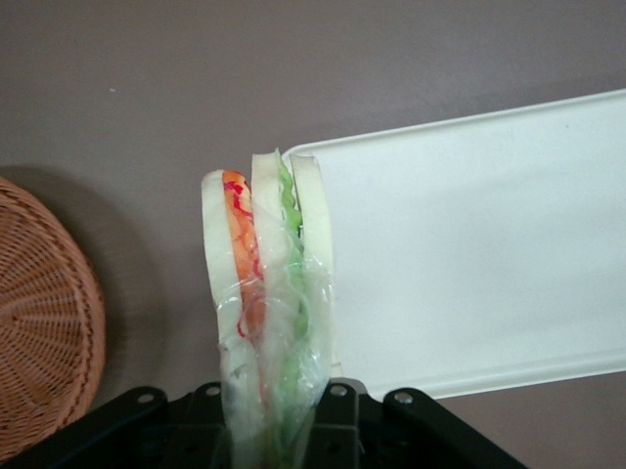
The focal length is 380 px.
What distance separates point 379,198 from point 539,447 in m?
0.304

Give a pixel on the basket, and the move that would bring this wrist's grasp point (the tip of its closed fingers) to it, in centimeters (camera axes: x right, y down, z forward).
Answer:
(44, 323), offset (-25.1, 2.9, 20.2)

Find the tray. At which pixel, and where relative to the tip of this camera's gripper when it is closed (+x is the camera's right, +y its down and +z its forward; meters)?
(469, 245), offset (0.161, -0.046, 0.201)

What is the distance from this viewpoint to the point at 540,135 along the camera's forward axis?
13.89 inches

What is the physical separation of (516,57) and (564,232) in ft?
0.559

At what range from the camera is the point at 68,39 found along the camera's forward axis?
355mm

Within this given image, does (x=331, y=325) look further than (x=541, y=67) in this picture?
No

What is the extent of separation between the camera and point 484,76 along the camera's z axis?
13.79 inches

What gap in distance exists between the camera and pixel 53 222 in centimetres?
31.6

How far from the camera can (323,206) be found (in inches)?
5.35

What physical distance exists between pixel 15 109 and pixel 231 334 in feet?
1.279

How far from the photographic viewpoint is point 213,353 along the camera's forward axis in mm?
382

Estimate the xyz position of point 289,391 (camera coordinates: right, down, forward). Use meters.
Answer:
(-0.008, 0.046, 0.114)

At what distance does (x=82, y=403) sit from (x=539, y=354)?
0.428 m

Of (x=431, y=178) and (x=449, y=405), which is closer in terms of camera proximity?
(x=431, y=178)

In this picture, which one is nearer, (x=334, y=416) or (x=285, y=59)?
(x=334, y=416)

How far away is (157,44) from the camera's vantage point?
35.4 centimetres

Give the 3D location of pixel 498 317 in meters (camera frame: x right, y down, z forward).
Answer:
(0.179, 0.076, 0.370)

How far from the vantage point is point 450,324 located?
37.2 centimetres

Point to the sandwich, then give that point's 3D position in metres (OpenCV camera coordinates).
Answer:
(266,294), at (-0.016, 0.018, 0.121)
